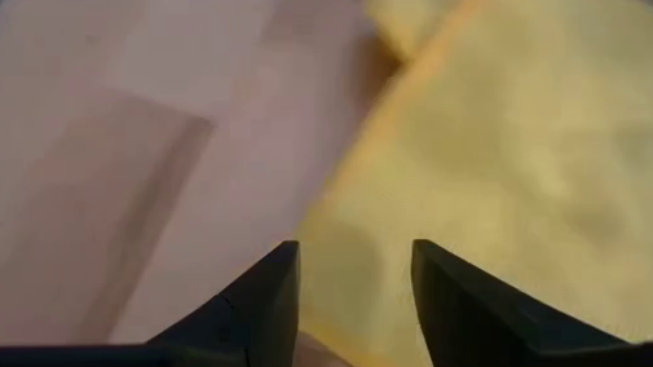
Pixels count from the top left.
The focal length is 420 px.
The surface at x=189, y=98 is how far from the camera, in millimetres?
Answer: 137
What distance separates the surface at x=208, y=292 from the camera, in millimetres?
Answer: 113
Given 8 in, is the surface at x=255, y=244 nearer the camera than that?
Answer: Yes.
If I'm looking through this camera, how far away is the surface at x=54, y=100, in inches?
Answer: 5.2
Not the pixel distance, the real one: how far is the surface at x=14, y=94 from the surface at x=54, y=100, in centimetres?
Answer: 1.3
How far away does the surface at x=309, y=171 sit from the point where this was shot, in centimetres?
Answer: 13.1
